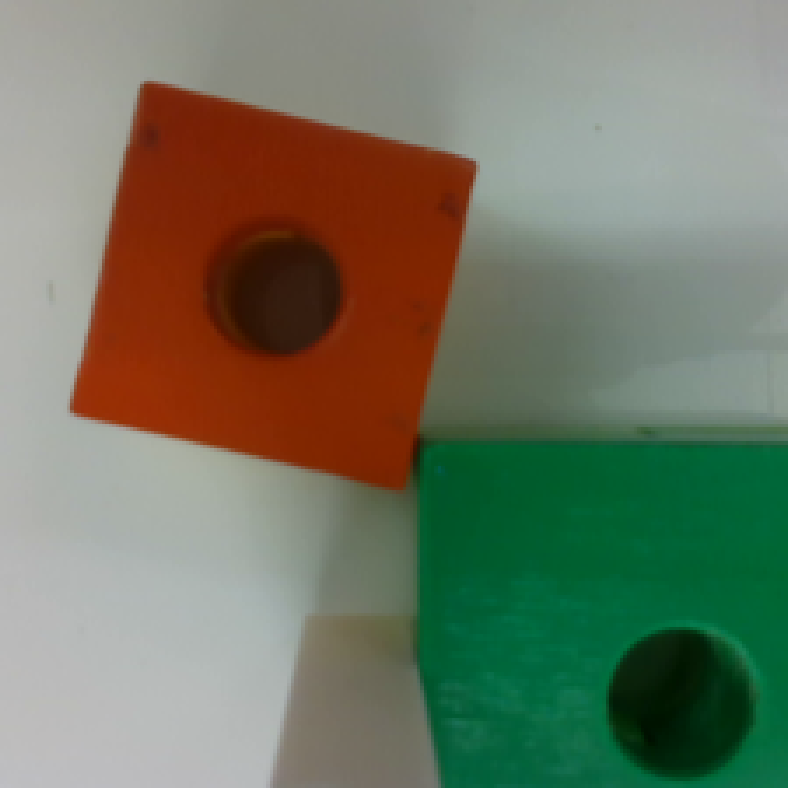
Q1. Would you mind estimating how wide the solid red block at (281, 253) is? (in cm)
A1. About 3.5 cm.

